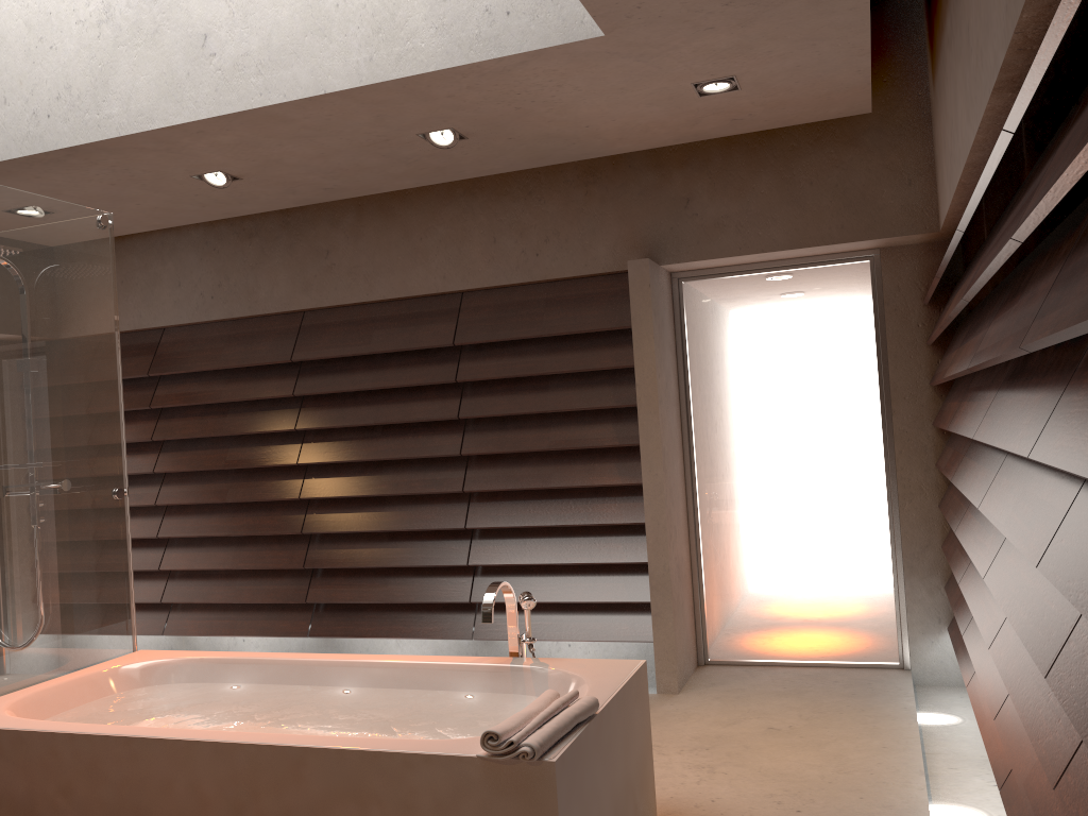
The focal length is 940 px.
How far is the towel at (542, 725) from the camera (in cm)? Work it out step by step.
Edge pixels: (488, 754), (598, 699)
Actual size ≈ 30.3 cm
Size in the image = sqrt((598 - 488)^2 + (754 - 699)^2) = 123 px
Distance = focal length * actual size / size in the image = 940 * 30.3 / 123 = 231.6 cm
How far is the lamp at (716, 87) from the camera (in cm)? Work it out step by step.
Edge pixels: (695, 90), (738, 83)
Actual size ≈ 16.2 cm
Size in the image = sqrt((738 - 695)^2 + (90 - 83)^2) = 44 px
Distance = focal length * actual size / size in the image = 940 * 16.2 / 44 = 346.1 cm
